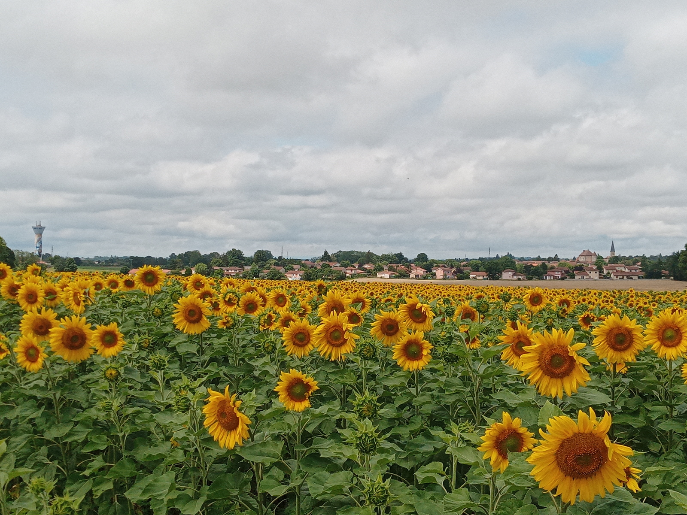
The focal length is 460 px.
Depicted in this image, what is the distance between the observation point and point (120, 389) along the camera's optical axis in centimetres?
500

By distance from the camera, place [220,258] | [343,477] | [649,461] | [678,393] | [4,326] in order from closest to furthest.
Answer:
1. [343,477]
2. [649,461]
3. [678,393]
4. [4,326]
5. [220,258]

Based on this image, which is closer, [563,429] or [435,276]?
[563,429]

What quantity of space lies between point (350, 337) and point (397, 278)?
2516 inches

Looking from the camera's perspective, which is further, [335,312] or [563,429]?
[335,312]

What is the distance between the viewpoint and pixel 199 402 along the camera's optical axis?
392 centimetres

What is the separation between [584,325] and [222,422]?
249 inches

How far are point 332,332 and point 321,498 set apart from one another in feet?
6.23

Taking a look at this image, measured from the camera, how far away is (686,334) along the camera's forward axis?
4469 millimetres

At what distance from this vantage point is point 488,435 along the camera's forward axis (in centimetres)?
285

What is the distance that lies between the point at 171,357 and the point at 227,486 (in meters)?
3.01

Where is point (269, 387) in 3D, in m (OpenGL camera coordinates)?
(-0.77, -1.36, -4.82)

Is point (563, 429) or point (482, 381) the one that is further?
point (482, 381)

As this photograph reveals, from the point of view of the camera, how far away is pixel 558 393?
11.0 ft

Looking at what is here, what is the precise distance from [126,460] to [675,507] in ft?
14.3

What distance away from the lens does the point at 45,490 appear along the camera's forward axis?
3.32 m

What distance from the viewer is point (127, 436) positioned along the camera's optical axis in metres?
5.08

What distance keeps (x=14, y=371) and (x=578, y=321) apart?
840 cm

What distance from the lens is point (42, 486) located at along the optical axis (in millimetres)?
3355

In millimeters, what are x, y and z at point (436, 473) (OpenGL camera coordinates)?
(681, -1591, -3379)

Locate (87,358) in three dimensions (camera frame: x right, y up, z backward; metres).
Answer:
(-3.18, -1.26, -5.70)

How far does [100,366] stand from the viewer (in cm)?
521

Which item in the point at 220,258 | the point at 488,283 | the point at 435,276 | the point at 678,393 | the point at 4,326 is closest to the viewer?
the point at 678,393
